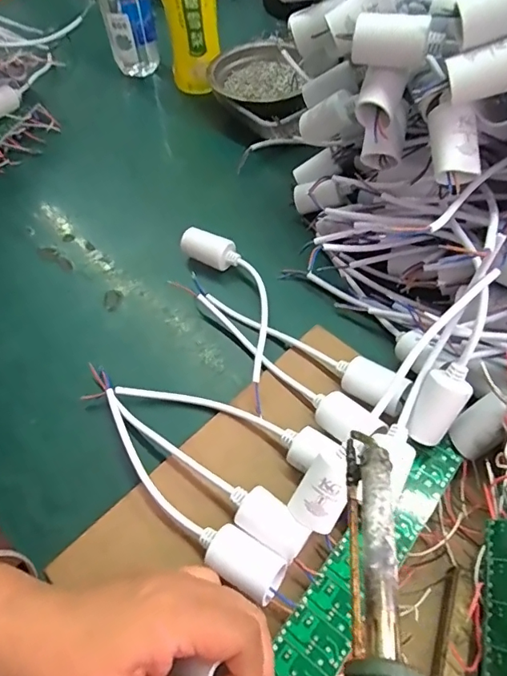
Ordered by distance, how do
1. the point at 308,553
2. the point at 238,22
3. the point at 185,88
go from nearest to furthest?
the point at 308,553 < the point at 185,88 < the point at 238,22

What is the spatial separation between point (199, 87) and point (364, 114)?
359 mm

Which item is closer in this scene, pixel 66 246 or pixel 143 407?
pixel 143 407

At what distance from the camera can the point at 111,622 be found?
208 millimetres

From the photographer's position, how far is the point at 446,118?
0.290 m

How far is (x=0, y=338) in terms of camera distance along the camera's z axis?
0.421m

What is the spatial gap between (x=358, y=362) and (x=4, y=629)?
257mm

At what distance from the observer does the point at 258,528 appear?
0.952ft

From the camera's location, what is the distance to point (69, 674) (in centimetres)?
20.2

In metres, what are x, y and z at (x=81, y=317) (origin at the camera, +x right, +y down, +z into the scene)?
(-0.153, -0.018, 0.430)

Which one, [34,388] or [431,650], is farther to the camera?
[34,388]

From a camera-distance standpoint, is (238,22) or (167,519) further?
(238,22)

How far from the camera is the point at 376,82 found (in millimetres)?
315

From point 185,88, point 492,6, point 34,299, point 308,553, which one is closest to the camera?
point 492,6

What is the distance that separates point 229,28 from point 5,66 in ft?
1.134

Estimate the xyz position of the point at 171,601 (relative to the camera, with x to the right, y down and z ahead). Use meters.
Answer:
(-0.037, 0.119, 0.217)

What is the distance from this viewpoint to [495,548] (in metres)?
0.261

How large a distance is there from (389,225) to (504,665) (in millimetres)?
293

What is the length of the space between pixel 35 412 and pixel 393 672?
0.309 metres

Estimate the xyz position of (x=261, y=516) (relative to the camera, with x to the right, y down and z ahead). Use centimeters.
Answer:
(0.5, 10.8, 29.3)

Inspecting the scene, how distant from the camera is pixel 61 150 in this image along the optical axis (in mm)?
600

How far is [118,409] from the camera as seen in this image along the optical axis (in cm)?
36.0
